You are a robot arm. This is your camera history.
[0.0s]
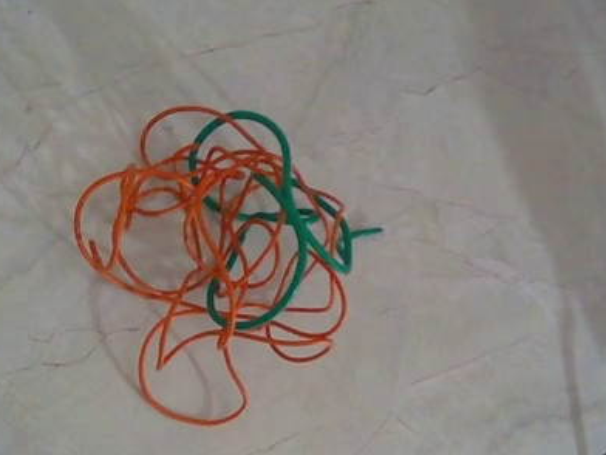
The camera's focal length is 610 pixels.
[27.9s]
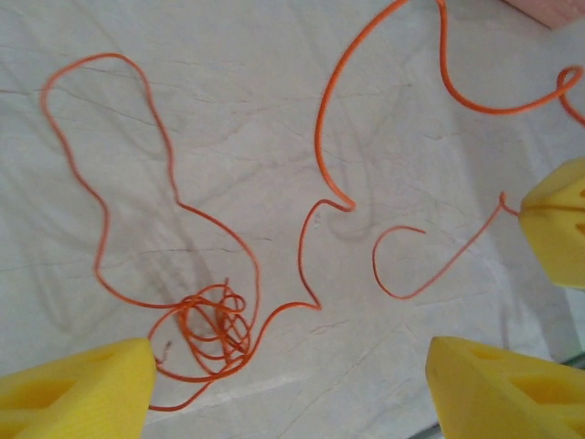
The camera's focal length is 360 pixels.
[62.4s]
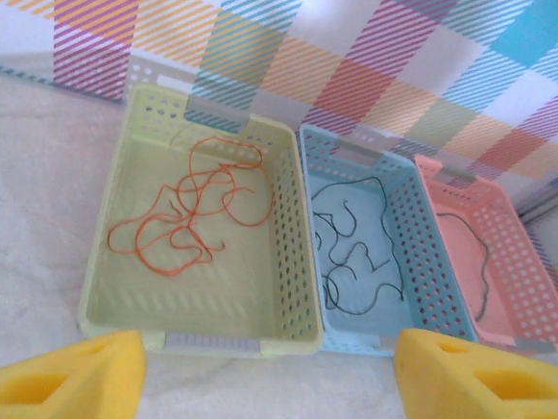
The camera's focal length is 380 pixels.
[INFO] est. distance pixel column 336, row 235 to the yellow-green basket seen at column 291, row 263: 13.5 centimetres
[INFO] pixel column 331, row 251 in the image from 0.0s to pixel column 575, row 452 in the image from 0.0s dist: 22.3 centimetres
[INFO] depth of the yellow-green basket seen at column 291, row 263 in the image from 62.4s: 42.4 centimetres
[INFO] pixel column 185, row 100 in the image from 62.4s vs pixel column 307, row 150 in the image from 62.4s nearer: pixel column 185, row 100 in the image from 62.4s
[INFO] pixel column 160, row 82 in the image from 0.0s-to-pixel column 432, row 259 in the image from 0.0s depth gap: 6.9 centimetres
